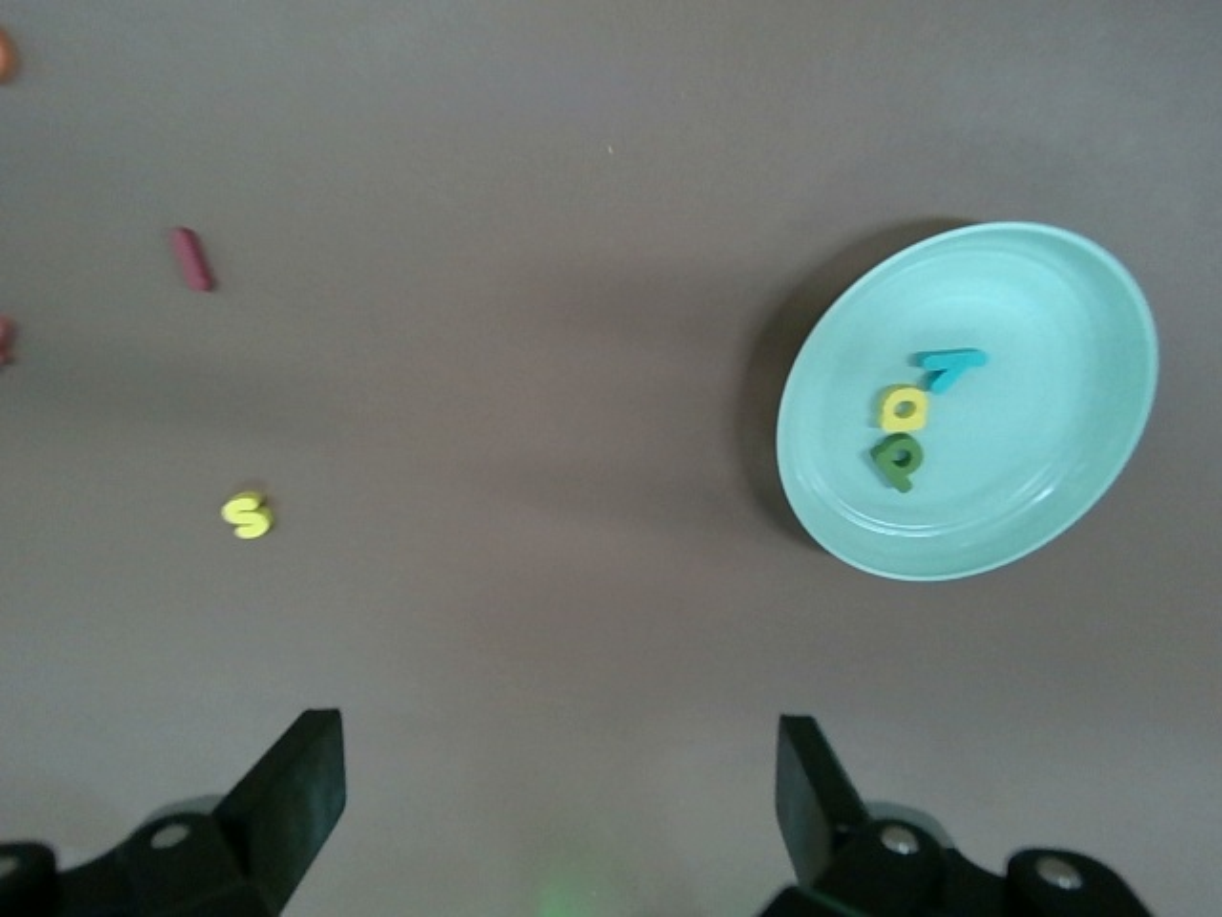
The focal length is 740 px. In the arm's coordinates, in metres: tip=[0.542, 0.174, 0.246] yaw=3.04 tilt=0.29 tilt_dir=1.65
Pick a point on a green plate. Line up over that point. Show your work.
Green plate: pixel (1070, 325)
Where the gripper would land: (564, 392)
Offset right in the image ≈ 0.263 m
Offset up in the image ≈ 0.032 m
Image right, in the arm's axes = (cos(yaw), sin(yaw)) = (cos(3.04), sin(3.04)) = (-0.995, 0.101)
Image up, in the arm's axes = (-sin(yaw), cos(yaw)) = (-0.101, -0.995)
Move = offset right × image right + offset up × image up = 0.263 × (-0.995, 0.101) + 0.032 × (-0.101, -0.995) = (-0.265, -0.005) m
Goal = tip + move = (0.542, 0.174) + (-0.265, -0.005) = (0.277, 0.169) m
Distance to move = √((-0.265)² + (-0.005)²) = 0.265 m
Lined up already (within 0.02 m)? 0.265 ≥ 0.02, so no
